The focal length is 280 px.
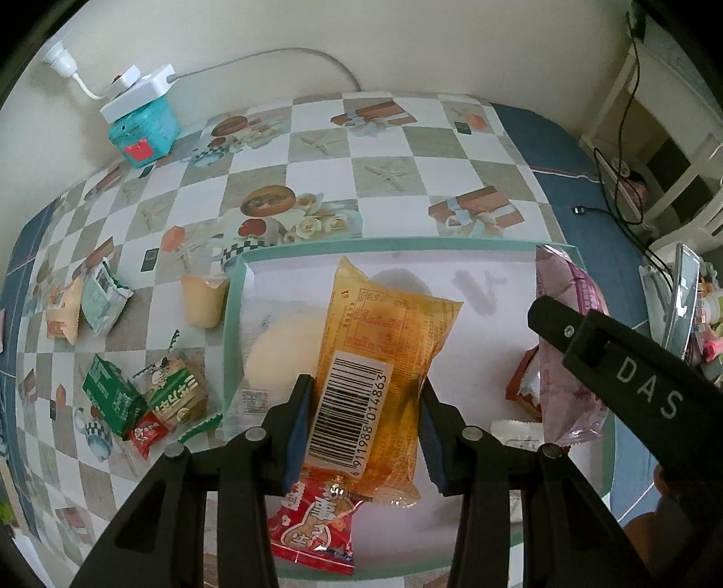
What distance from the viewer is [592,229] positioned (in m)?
0.245

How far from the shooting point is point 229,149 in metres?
0.267

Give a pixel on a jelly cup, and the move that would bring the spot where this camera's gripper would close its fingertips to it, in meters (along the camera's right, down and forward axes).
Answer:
[203,298], offset (-0.110, -0.044, 0.043)

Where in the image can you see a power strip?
(140,95)

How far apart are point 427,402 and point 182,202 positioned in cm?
30.1

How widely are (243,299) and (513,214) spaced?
26.1 cm

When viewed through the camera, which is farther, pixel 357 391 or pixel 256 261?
pixel 256 261

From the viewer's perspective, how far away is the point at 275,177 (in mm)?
248

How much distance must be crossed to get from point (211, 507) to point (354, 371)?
0.175m

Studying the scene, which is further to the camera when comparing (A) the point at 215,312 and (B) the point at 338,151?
(B) the point at 338,151

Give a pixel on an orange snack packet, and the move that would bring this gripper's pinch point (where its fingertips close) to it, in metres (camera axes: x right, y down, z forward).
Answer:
(384, 353), offset (0.010, -0.018, -0.021)

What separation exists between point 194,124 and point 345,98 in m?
0.230

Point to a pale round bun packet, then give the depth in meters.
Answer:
[280, 348], 0.152 meters

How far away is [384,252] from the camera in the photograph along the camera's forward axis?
20.3 cm

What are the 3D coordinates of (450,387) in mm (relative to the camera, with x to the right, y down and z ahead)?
(64, 55, 186)

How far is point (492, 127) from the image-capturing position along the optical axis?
28.8 centimetres

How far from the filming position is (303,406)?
0.095 metres

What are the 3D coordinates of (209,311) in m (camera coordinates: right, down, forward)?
(-0.109, 0.000, 0.179)

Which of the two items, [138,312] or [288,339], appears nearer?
[288,339]

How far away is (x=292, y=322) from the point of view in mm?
167

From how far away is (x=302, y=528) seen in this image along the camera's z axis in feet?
0.370

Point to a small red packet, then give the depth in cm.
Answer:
[147,434], 15.2 cm
